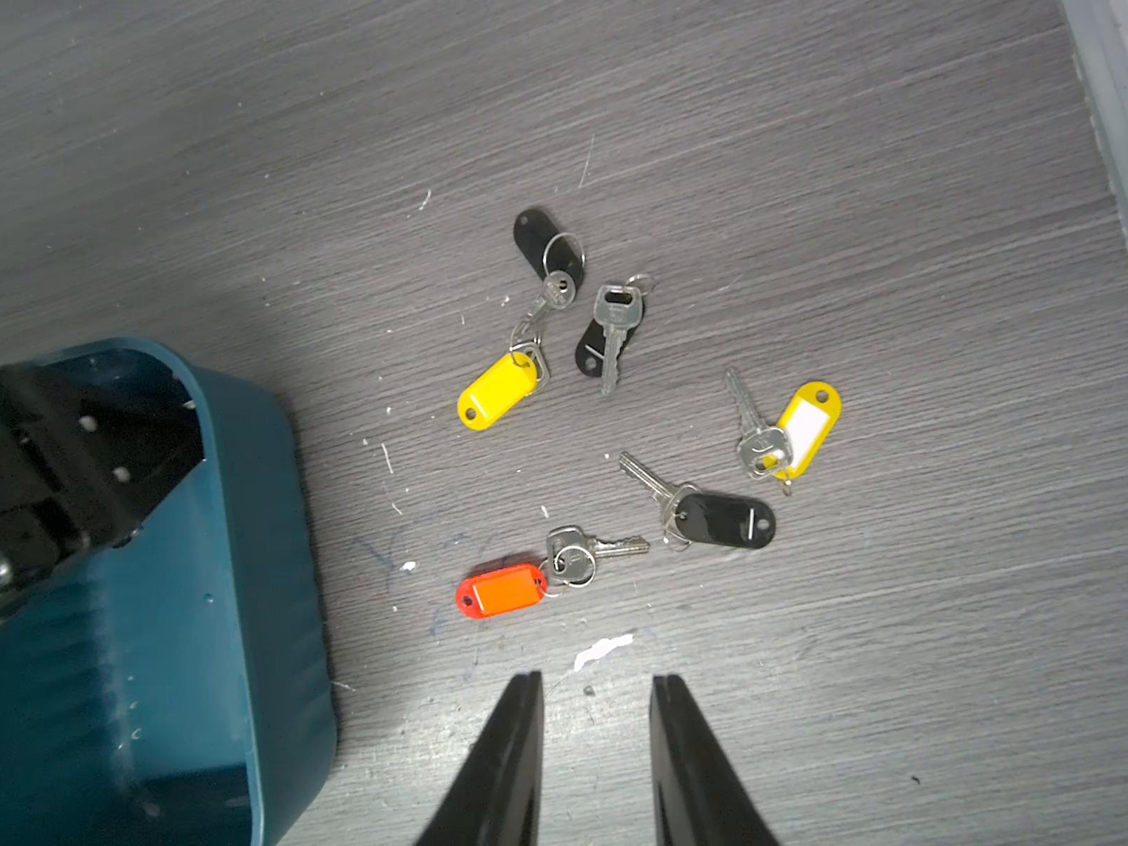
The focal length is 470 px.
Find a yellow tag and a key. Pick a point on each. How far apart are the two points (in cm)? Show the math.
Yellow tag: pixel (505, 385), depth ~ 25.0 cm
Key: pixel (617, 309), depth ~ 24.7 cm
Difference across the image ~ 7.0 cm
Depth difference = 25.0 - 24.7 = 0.3 cm
Total distance = sqrt(difference across the image**2 + depth difference**2) = sqrt(7.0**2 + 0.3**2) = 7.0 cm
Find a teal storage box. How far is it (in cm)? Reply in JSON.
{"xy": [143, 709], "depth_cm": 27.2}
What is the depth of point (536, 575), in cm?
24.7
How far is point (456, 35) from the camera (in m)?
0.274
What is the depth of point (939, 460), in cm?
22.8
